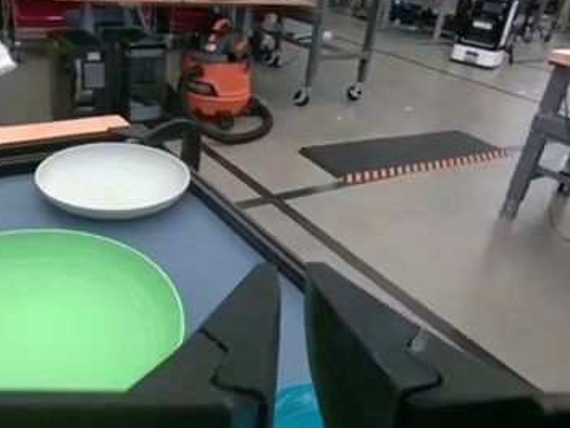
From the lens, the surface at (459,241) is about 2.63 meters away.
Going straight from the surface at (84,62) to the surface at (494,244) covers 2.30 meters.
In this image, the depth of the surface at (296,16) is roughly 3.80 meters.
The z-distance from the camera to the surface at (448,299) is 2.19 meters.
